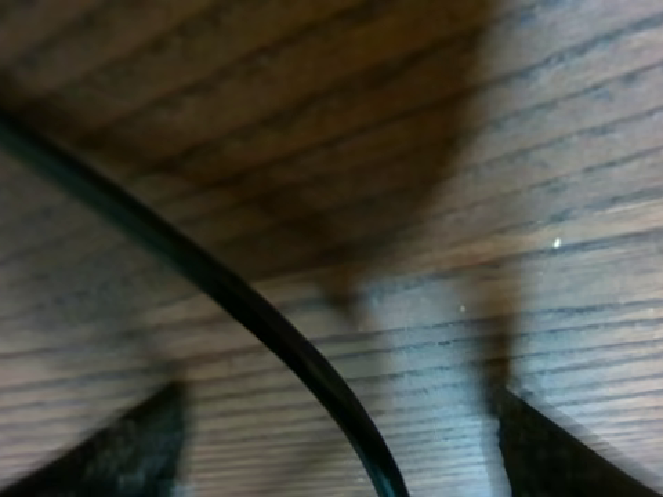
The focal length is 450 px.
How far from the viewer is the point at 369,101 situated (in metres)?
0.061

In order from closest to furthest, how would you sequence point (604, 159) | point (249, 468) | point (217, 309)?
point (604, 159), point (217, 309), point (249, 468)

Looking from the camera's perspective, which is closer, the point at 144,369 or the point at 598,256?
the point at 598,256

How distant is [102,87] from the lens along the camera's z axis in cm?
6.3

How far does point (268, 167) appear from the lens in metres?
0.068

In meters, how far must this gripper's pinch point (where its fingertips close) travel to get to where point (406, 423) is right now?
0.016

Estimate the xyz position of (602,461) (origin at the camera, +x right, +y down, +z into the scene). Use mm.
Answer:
(39, 30, 62)

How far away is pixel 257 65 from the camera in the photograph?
60 mm

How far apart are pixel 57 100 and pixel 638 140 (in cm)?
8.2

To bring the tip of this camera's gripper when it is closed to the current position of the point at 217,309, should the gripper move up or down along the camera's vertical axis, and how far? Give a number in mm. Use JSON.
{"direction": "up", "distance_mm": 22}

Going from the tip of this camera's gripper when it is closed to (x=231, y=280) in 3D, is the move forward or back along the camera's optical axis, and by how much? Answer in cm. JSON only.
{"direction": "back", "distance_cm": 1.7}

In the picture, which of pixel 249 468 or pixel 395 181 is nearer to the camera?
pixel 395 181

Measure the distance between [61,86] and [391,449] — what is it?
3.82 inches

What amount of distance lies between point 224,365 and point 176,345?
0.034 ft

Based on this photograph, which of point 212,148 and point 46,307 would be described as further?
point 46,307

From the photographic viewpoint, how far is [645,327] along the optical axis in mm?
81

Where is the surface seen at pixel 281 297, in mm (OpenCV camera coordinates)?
(-9, 9, 82)

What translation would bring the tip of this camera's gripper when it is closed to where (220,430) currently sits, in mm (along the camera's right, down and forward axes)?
(-28, 9, 10)

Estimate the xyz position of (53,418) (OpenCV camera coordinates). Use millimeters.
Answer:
(-66, 40, 107)

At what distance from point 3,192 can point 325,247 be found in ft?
0.173

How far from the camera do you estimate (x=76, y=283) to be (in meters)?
0.083

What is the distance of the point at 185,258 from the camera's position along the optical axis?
75 mm

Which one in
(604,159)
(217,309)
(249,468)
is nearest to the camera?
(604,159)

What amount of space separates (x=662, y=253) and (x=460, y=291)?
0.033 m

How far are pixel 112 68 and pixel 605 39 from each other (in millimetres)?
64

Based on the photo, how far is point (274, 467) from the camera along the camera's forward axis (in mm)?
112

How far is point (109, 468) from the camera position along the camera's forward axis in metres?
0.064
